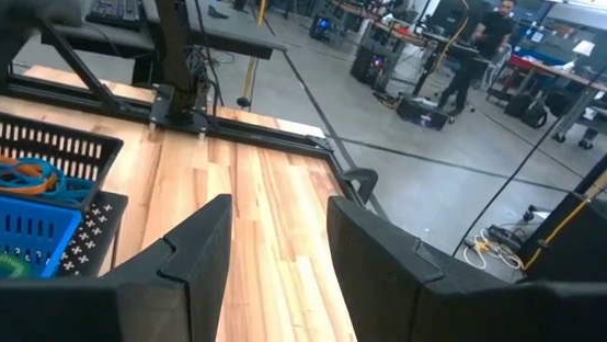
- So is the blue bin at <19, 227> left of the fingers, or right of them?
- Pretty sure it's left.
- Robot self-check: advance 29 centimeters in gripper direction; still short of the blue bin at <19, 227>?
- no
